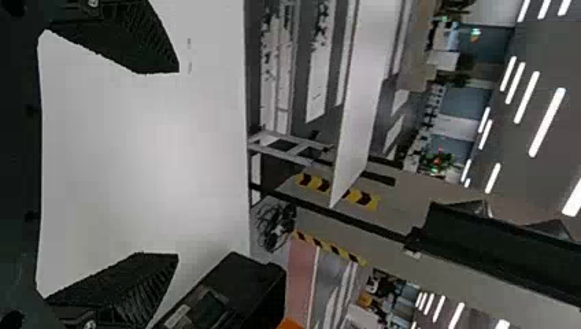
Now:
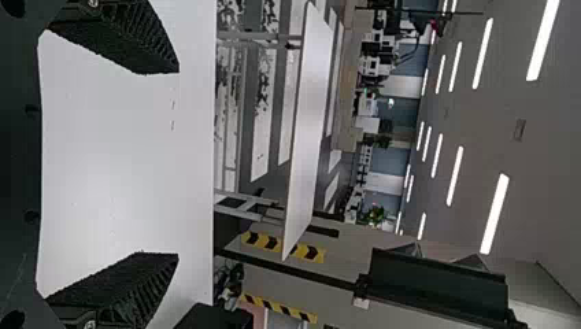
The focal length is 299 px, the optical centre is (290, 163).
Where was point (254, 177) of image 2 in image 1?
[309, 118]
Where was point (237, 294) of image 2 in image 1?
[290, 230]
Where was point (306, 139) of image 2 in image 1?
[363, 79]
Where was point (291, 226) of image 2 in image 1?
[340, 175]
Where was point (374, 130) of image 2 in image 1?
[450, 67]
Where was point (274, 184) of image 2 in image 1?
[330, 127]
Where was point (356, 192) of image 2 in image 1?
[422, 136]
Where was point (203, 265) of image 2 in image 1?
[238, 216]
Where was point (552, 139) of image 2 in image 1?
out of view
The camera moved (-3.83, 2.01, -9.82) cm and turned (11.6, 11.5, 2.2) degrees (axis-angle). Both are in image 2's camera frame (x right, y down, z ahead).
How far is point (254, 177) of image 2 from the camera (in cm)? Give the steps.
Match in image 1: (309, 118)
Lens distortion: small
Without the rotation = (309, 118) rotated by (-11.6, -11.5, -2.2) degrees = (248, 179)
Parallax in x = 248 - 254 = -6 px, too small to triangulate
Depth ≈ 285.6 cm
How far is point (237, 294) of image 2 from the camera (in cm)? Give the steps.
Match in image 1: (290, 230)
Lens distortion: small
Without the rotation = (290, 230) rotated by (-11.6, -11.5, -2.2) degrees = (231, 301)
Parallax in y = 301 - 294 = 7 px, too small to triangulate
Depth ≈ 276.7 cm
